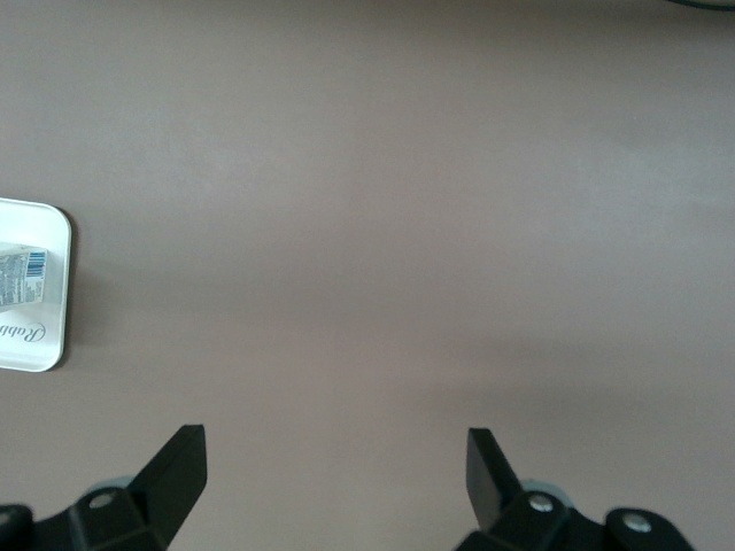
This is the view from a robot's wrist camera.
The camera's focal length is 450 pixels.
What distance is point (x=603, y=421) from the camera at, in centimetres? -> 60.9 centimetres
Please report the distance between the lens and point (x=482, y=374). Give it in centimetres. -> 59.9 centimetres
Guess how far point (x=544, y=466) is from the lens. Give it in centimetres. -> 61.4 centimetres
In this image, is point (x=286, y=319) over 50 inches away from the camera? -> no
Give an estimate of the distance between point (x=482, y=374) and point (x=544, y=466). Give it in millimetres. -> 161 millimetres
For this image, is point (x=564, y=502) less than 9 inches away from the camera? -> yes
